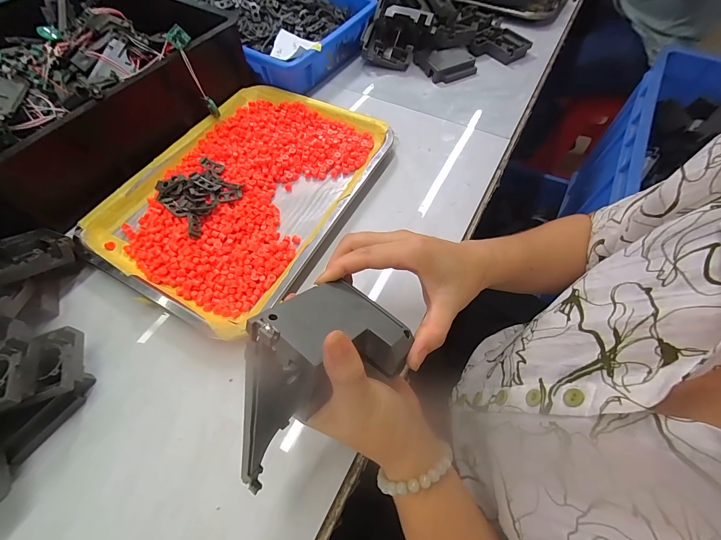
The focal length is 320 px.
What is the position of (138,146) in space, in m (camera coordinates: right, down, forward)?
(-0.292, -0.162, 0.422)

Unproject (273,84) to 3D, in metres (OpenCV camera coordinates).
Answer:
(-0.139, -0.294, 0.509)

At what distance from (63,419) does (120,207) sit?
23.9 centimetres

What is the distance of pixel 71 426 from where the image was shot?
0.927ft

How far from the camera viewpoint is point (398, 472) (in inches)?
8.17

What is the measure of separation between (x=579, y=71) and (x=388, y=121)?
2.645 ft

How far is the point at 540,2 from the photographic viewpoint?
609 millimetres

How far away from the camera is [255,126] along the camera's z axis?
45.8 cm

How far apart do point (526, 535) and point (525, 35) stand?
722 mm

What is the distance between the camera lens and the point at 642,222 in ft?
0.84

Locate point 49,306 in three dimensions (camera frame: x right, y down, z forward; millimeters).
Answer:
(-316, 37, 327)

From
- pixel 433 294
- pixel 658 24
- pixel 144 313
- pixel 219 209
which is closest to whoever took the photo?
pixel 433 294

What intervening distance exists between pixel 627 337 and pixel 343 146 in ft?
1.20

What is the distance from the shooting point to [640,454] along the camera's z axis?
16.9cm

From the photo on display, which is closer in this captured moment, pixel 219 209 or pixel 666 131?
pixel 219 209

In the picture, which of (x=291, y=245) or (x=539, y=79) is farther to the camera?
(x=539, y=79)

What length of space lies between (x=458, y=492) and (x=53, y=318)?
16.52 inches

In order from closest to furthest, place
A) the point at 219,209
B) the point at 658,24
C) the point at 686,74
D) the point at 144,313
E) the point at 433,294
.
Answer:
1. the point at 433,294
2. the point at 144,313
3. the point at 219,209
4. the point at 686,74
5. the point at 658,24

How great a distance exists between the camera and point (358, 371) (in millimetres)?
172

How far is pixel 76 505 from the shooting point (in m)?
0.25

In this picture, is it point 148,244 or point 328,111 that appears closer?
point 148,244

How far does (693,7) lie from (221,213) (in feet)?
4.12

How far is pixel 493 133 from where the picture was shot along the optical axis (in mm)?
469
